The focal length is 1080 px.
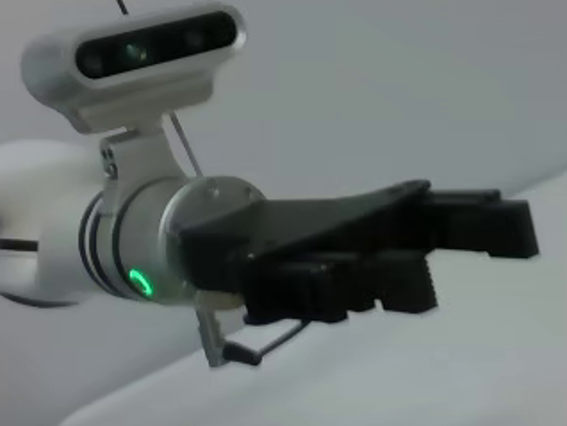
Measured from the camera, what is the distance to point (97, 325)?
90.6 cm

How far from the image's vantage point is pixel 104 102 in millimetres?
444

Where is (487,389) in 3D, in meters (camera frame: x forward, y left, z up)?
(0.630, -0.120, -0.104)

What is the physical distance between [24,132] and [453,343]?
389 millimetres

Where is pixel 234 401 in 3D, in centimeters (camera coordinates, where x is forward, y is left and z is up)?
(76.6, 3.4, -13.3)

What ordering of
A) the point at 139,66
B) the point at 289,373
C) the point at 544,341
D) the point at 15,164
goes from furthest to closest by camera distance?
the point at 289,373
the point at 544,341
the point at 15,164
the point at 139,66

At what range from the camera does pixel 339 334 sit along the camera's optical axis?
803mm

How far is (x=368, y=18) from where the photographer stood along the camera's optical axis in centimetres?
89.3

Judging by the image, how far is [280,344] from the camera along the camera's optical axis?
826 mm

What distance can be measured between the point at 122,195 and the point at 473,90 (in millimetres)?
510

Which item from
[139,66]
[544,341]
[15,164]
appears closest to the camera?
[139,66]

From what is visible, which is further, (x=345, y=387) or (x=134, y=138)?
(x=345, y=387)

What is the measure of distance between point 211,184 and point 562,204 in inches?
19.06

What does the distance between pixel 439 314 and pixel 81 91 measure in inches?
15.84

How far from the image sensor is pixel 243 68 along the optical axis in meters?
0.890

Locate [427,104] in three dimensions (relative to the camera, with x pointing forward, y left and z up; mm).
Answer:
(914, -122, 93)

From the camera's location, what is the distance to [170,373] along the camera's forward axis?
872 millimetres

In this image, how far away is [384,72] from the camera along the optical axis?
0.904m

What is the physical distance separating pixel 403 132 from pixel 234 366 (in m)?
0.249

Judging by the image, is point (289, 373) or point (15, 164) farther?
point (289, 373)

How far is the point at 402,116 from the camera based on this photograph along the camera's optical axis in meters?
0.914

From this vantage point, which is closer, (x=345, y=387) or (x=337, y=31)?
(x=345, y=387)

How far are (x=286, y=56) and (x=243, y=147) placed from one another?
0.084m
